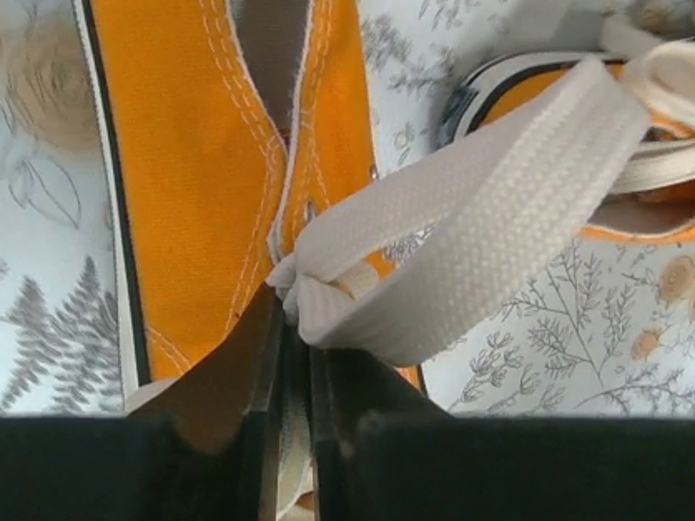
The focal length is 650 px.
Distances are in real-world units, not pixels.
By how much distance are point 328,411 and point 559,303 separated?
262mm

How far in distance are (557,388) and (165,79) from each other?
271mm

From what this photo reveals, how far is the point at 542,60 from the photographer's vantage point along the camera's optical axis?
22.9cm

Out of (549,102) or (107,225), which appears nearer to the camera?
(549,102)

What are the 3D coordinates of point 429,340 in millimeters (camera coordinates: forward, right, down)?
(101, 13, 12)

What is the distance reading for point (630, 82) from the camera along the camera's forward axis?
0.202m

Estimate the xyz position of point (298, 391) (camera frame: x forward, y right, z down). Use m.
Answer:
(0.108, -0.008, 0.021)

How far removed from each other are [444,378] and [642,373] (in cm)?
14.4

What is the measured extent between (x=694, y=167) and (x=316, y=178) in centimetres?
15.3

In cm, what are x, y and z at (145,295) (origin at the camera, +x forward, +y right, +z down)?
(15.9, -5.0, 0.9)

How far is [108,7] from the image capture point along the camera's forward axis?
0.146 metres

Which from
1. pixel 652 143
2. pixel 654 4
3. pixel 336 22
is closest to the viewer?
pixel 336 22

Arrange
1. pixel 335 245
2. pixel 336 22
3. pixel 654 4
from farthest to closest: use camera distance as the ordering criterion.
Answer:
1. pixel 654 4
2. pixel 336 22
3. pixel 335 245

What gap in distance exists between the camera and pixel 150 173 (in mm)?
152

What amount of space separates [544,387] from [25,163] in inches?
10.45

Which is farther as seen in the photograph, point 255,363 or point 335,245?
point 335,245

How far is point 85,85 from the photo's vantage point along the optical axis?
184 millimetres

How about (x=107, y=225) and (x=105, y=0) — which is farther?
(x=107, y=225)

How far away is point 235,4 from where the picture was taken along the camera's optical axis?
0.187 meters

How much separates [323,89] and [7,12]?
0.096 meters

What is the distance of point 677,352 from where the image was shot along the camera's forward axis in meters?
0.386

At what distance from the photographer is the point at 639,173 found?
0.769 feet

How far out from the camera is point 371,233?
4.51 inches
